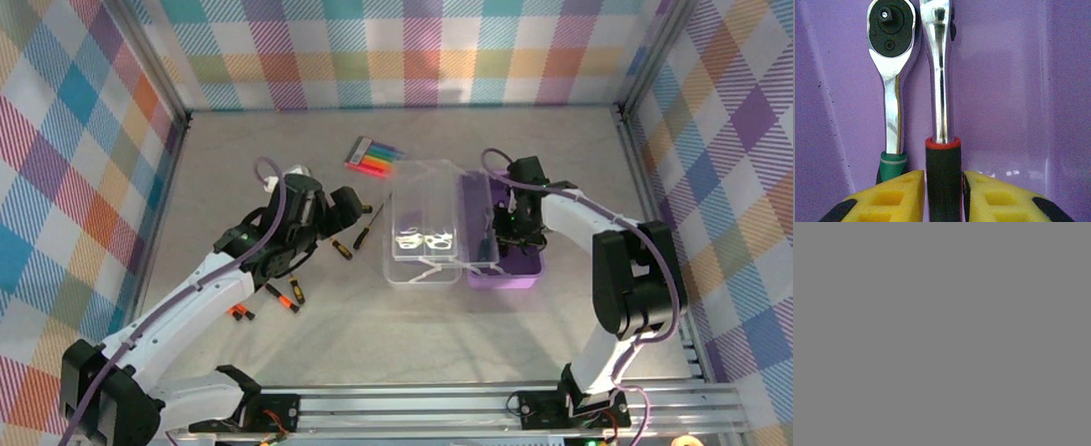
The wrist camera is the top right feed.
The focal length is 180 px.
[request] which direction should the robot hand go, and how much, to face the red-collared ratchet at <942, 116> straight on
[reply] Shift it 0.1 cm left and 3.5 cm up.
